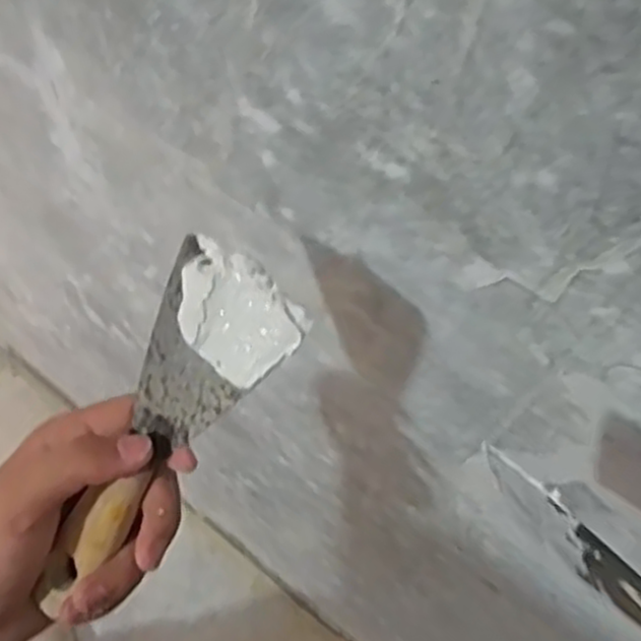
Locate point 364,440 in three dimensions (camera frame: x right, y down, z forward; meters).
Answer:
(0.030, 0.085, 0.569)

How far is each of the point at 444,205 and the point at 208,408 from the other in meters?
0.130

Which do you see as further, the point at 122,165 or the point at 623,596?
the point at 122,165

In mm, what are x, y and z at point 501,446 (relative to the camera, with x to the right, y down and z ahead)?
(94, 65, 423)

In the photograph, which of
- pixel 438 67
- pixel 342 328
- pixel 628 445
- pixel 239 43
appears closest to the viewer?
pixel 438 67

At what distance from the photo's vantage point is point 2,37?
1.444ft

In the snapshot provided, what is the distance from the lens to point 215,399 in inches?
13.09

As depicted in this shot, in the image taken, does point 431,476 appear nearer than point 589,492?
No

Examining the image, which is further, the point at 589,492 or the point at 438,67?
the point at 589,492

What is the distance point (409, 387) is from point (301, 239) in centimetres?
11.1

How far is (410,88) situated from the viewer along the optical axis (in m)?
0.266

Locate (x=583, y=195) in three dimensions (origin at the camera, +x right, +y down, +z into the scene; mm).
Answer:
(84, -41, 255)

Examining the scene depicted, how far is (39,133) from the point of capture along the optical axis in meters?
0.522

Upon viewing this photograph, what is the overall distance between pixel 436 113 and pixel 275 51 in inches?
2.80

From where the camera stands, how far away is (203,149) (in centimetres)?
39.0

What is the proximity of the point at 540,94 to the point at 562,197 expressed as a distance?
1.59 inches

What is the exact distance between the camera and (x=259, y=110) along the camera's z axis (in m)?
0.332

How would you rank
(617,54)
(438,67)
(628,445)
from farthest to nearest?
(628,445) > (438,67) > (617,54)

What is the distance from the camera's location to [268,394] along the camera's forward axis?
620mm

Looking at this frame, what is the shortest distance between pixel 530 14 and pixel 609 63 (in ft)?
0.081

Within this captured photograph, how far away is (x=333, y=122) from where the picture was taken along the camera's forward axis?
0.307 meters

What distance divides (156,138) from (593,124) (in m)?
0.251

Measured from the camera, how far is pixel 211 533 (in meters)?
1.411
